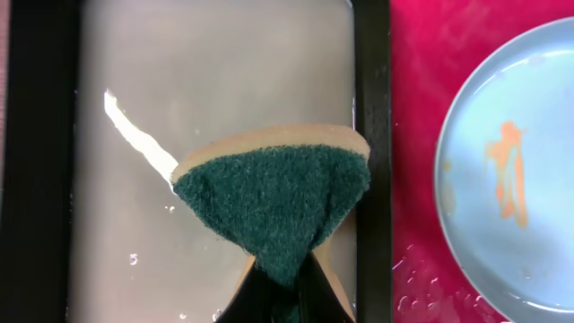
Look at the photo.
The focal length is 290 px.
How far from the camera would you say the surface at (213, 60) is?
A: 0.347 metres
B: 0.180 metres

B

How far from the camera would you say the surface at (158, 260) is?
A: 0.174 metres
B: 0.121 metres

A

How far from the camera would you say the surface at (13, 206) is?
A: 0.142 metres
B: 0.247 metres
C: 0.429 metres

A

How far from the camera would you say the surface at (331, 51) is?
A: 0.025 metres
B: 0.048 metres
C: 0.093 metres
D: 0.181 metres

D

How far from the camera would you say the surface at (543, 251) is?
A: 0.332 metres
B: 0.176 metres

B

